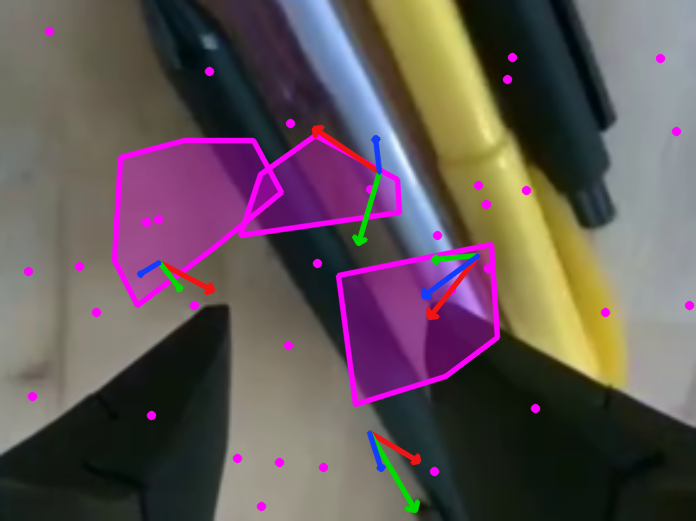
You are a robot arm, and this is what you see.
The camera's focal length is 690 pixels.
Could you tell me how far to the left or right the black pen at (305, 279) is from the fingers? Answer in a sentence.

The sideways correction needed to align the end effector with the black pen at (305, 279) is 0.6 cm to the left.

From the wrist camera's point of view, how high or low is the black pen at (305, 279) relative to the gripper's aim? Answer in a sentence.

Measured in the wrist cam image, the black pen at (305, 279)'s vertical distance from the end effector's aim line is 1.0 cm up.

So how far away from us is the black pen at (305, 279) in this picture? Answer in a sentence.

Looking through the camera, the black pen at (305, 279) is about 10.7 cm away.

